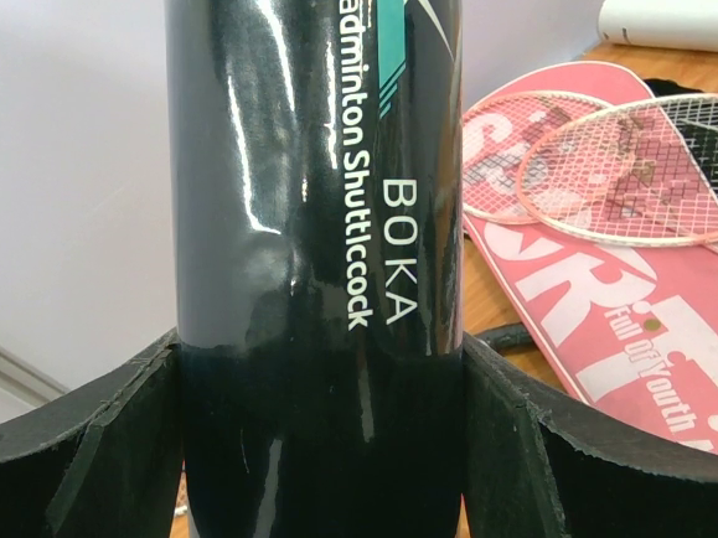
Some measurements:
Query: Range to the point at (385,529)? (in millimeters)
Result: It's about 102 mm away.
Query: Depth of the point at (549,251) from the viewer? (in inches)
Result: It's roughly 20.5 in from the lens.
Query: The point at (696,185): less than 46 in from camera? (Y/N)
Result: Y
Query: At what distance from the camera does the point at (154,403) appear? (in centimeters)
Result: Approximately 10.5 cm.
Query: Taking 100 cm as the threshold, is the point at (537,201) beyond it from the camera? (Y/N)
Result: N
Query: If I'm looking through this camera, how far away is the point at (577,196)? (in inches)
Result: 21.7 in from the camera.
